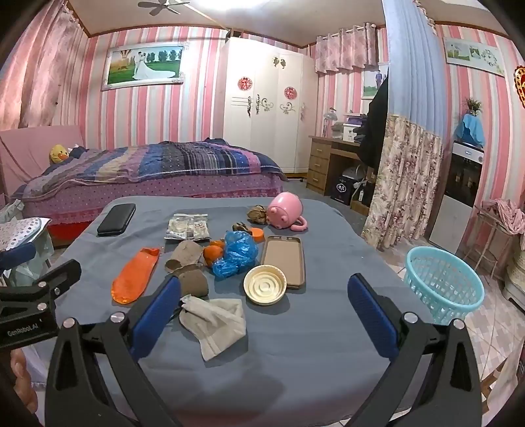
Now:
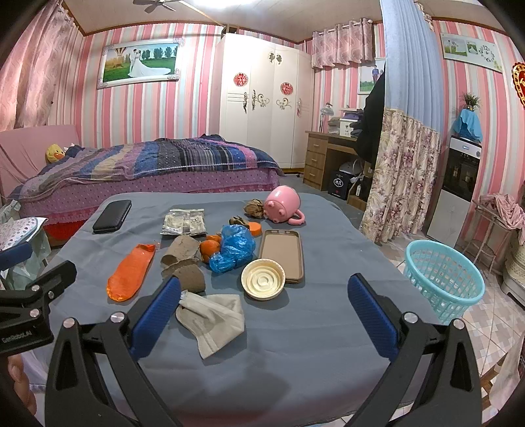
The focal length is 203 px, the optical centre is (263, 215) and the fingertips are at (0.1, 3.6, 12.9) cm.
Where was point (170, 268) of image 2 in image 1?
[175, 273]
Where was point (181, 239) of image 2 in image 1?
[185, 244]
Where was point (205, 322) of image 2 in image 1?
[208, 325]
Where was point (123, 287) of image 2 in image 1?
[127, 289]
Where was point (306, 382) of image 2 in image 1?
[305, 385]
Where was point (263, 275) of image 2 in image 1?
[265, 281]
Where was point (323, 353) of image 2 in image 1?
[322, 357]
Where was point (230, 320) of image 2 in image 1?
[232, 323]
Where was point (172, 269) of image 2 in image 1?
[176, 273]
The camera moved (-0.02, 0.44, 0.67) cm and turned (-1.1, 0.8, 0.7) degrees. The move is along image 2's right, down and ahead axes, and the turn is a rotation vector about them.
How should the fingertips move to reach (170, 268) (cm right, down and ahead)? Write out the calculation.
Same point in image 1: (175, 273)
Lens distortion: too large to triangulate
Depth by eye ≈ 24.3 cm
Right of the camera ≈ -12.3 cm
Down from the camera ≈ 7.0 cm
From the fingertips = (right, down, depth) - fingertips = (-12.3, 7.0, 24.3) - (0.1, 3.6, 12.9) = (-12.4, 3.4, 11.4) cm
If I closed now, would that point be between the fingertips? no
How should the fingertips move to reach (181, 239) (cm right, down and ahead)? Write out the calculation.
Same point in image 1: (185, 244)
Lens distortion: small
Corrected for the turn = (185, 244) rotated by (1.1, -0.8, -0.7) degrees = (182, 241)
Disparity in y = 241 - 239 = 2 px, too small to triangulate
Depth by eye ≈ 31.7 cm
Right of the camera ≈ -13.6 cm
Down from the camera ≈ 3.9 cm
From the fingertips = (right, down, depth) - fingertips = (-13.6, 3.9, 31.7) - (0.1, 3.6, 12.9) = (-13.7, 0.3, 18.8) cm
If I closed now, would that point be between the fingertips? no
